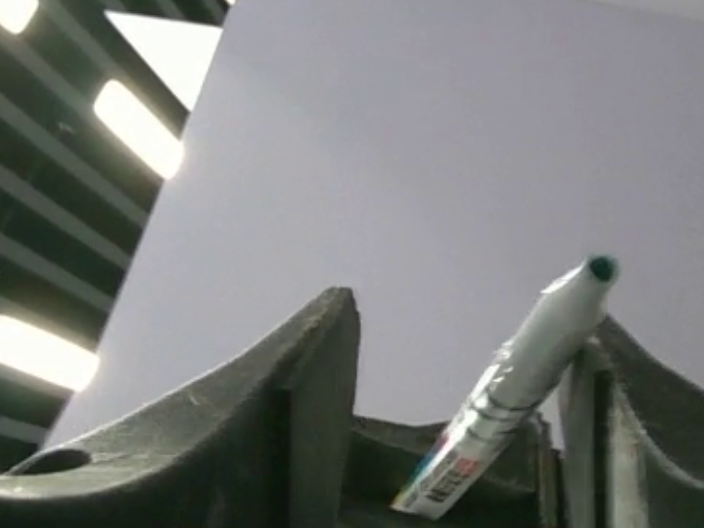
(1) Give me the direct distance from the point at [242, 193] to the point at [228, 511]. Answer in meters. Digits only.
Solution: 0.916
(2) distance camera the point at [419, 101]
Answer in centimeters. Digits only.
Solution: 94.9
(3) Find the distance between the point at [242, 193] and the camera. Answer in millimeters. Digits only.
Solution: 992
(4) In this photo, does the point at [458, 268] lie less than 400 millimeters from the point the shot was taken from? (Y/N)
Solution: N
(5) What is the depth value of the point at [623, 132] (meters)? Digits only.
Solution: 0.861
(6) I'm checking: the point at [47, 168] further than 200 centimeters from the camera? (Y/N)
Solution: Y
